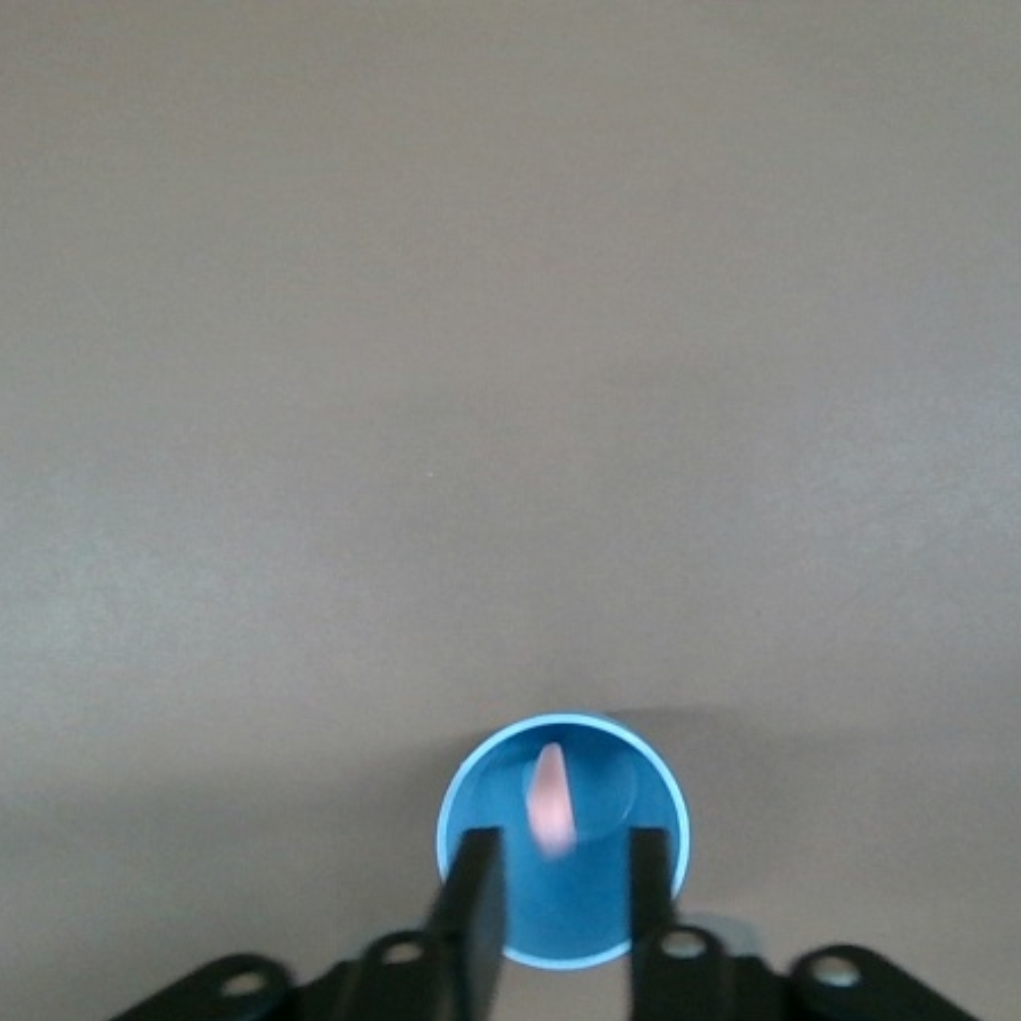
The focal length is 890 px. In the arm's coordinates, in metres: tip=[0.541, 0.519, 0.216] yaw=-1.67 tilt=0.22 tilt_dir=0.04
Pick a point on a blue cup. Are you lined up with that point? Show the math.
Blue cup: pixel (566, 921)
Spot straight below the gripper: (607, 749)
Offset right in the image ≈ -0.013 m
Offset up in the image ≈ -0.055 m
Image right, in the arm's axes = (cos(yaw), sin(yaw)) = (cos(-1.67), sin(-1.67)) = (-0.099, -0.995)
Image up, in the arm's axes = (-sin(yaw), cos(yaw)) = (0.995, -0.099)
Move = offset right · image right + offset up · image up = -0.013 · (-0.099, -0.995) + (-0.055) · (0.995, -0.099) = (-0.053, 0.018) m
Goal = tip + move = (0.541, 0.519) + (-0.053, 0.018) = (0.488, 0.537) m
Length of the move = √((-0.053)² + 0.018²) = 0.056 m
Lined up (within 0.02 m)? 0.056 ≥ 0.02, so no
